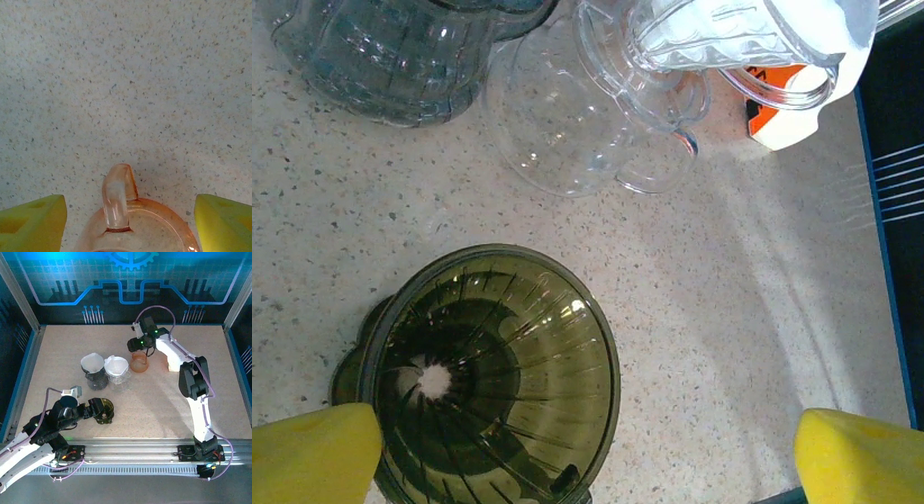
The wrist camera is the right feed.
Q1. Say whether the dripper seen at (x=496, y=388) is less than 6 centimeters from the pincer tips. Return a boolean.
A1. false

